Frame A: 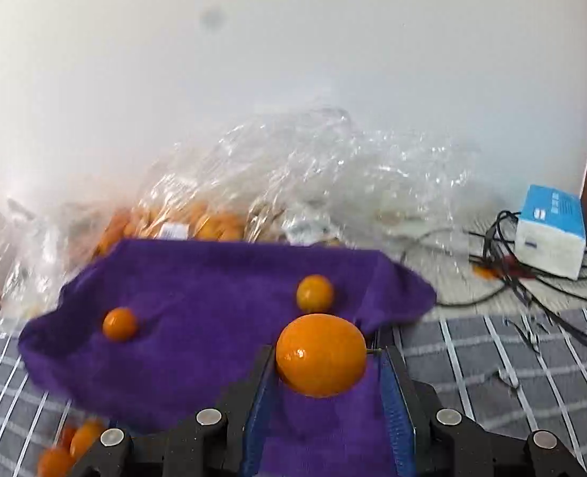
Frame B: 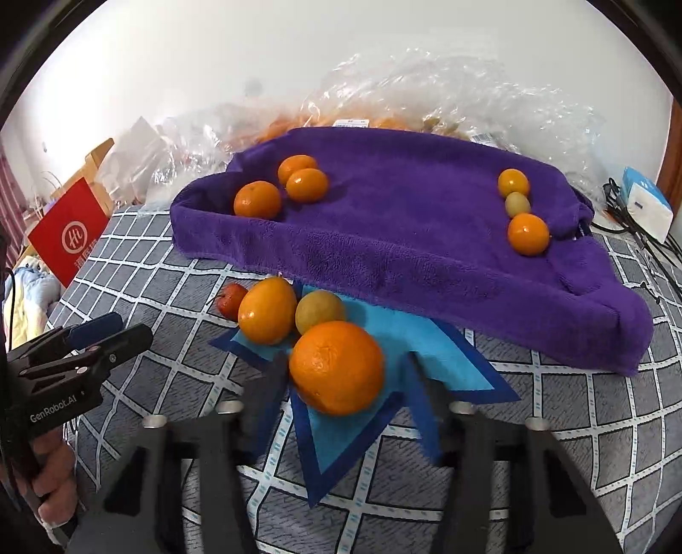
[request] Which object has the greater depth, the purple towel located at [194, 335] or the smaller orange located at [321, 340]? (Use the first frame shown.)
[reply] Looks like the purple towel.
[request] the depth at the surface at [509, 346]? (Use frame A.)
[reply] It's about 0.219m away.
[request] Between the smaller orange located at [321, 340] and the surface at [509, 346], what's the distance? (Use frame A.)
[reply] About 0.212m.
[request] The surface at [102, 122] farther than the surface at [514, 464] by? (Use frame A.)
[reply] 0.413m more distance.
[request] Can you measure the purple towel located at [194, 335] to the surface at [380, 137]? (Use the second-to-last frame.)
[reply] roughly 0.288m
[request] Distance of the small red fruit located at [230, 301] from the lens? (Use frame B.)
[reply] It's roughly 0.142m from the lens.
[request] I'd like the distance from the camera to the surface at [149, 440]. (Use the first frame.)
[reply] It's 0.069m away.
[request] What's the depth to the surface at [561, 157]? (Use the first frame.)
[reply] Maybe 0.373m.
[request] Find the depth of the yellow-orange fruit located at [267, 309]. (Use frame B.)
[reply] 0.128m from the camera.
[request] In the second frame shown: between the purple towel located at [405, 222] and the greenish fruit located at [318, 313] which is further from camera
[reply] I think the purple towel.
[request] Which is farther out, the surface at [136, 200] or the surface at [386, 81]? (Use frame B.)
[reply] The surface at [136, 200] is the more distant one.
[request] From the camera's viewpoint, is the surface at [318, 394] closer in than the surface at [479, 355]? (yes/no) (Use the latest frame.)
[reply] yes
